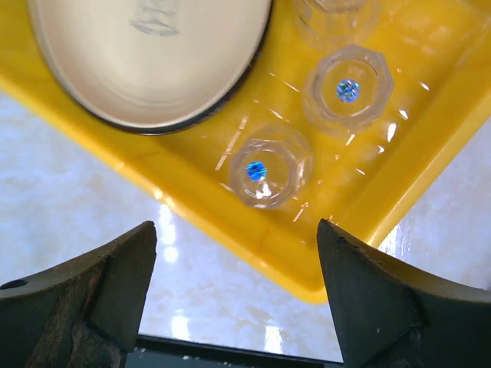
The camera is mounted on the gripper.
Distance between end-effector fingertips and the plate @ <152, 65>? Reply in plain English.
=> It measures 7.1 in.
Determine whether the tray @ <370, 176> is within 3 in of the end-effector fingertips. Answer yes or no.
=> no
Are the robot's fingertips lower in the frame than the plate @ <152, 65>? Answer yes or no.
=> Yes.
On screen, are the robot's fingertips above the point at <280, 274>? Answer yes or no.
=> Yes.
